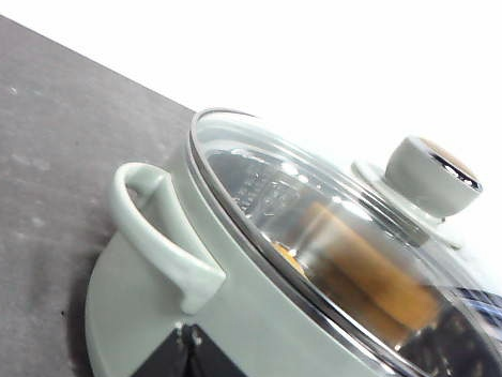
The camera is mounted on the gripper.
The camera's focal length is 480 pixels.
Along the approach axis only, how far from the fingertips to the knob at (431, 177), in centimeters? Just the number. 11.3
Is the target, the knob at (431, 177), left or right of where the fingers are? right
